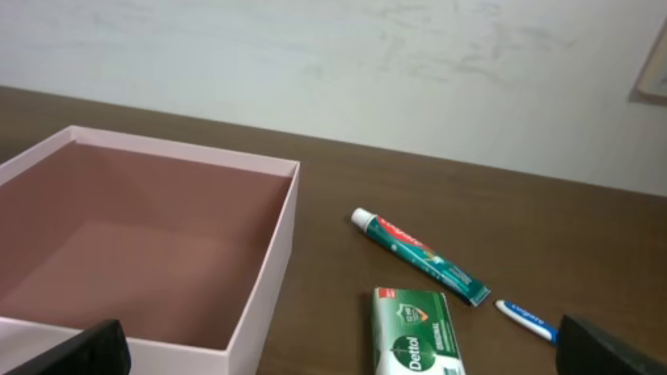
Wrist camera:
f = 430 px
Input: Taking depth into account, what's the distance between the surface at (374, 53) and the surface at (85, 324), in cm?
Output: 44.9 cm.
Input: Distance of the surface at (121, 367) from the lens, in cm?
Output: 9.3 cm.
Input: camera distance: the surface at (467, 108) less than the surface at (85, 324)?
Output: No.
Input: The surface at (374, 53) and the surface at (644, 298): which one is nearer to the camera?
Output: The surface at (644, 298).
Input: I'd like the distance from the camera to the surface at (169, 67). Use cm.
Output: 60.6 cm.
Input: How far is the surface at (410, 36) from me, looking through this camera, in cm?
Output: 55.1 cm.
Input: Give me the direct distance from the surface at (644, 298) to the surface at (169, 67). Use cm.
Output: 63.2 cm.
